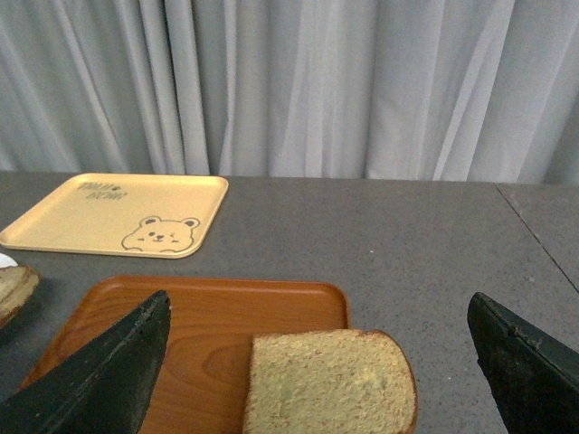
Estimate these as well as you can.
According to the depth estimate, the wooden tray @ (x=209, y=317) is 15.9 inches from the camera.
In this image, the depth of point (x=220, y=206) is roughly 24.0 inches.
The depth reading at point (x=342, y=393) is 11.6 inches.
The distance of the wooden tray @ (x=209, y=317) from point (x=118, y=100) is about 18.2 inches.
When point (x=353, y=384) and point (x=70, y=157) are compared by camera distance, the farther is point (x=70, y=157).
